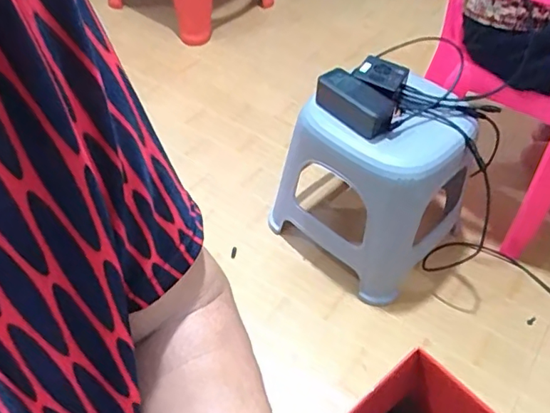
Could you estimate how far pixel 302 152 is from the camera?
89.7 cm

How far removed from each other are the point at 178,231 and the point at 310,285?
761 millimetres

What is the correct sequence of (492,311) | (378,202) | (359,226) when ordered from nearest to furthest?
1. (378,202)
2. (492,311)
3. (359,226)

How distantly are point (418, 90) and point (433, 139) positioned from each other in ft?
0.325

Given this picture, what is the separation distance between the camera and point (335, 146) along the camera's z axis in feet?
2.787

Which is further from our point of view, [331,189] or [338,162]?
[331,189]

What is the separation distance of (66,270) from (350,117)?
0.673 m

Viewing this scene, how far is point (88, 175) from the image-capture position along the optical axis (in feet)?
0.646

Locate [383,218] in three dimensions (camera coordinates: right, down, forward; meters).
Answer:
(0.181, 0.020, 0.862)

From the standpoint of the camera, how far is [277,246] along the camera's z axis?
1.061 meters

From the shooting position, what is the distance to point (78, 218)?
0.201m

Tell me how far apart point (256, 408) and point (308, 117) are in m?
0.655

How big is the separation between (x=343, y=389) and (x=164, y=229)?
0.684m

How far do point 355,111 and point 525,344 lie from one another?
0.526 metres

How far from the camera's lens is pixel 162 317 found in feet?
0.926

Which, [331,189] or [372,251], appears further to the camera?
[331,189]

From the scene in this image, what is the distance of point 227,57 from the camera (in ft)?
4.823

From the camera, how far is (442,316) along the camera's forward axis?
3.164 ft

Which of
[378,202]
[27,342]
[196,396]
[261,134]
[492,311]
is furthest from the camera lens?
[261,134]

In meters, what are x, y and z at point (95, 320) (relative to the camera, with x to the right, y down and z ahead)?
(-0.079, 0.050, 0.228)

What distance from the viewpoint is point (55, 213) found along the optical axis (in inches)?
7.74

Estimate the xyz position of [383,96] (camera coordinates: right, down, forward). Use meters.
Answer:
(0.175, -0.178, 0.833)

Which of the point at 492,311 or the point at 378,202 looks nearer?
the point at 378,202
